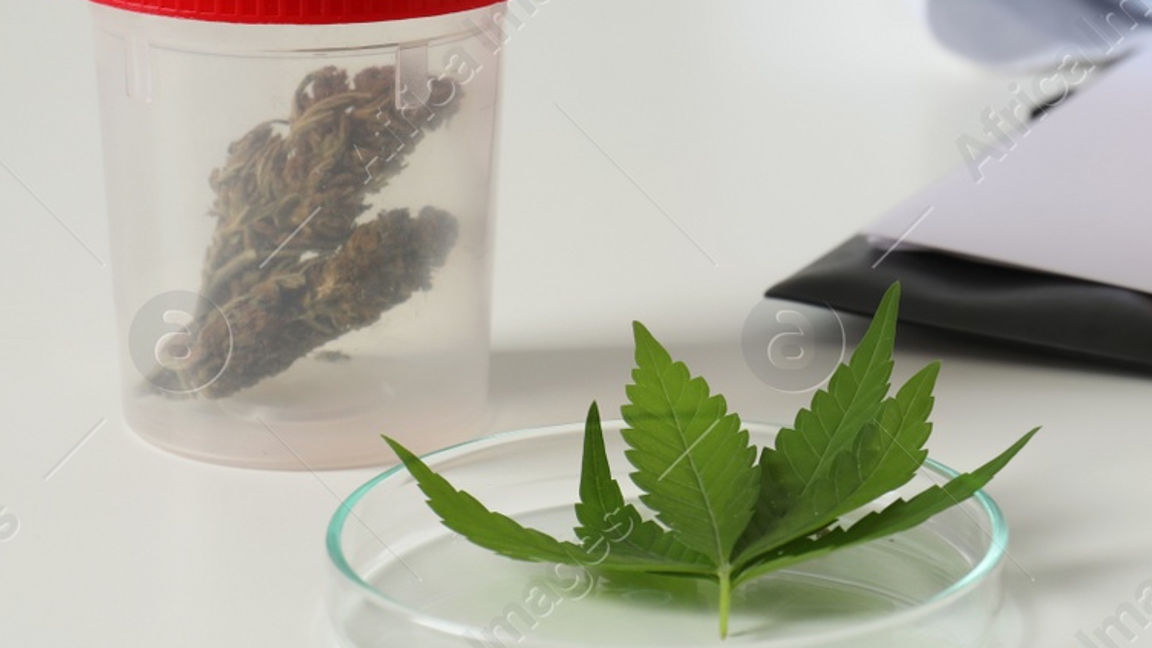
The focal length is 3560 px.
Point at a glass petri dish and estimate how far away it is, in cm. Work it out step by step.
Location: (645, 631)
Opposite edges: (331, 587), (988, 631)
Size in the image = √((988 - 331)² + (631 - 587)²) = 658 px
Physical size ≈ 8.2 cm
Distance = focal length × physical size / size in the image = 3560 × 8.2 / 658 = 44.4 cm
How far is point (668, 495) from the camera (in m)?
0.45
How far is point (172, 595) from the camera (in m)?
0.45
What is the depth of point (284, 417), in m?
0.49
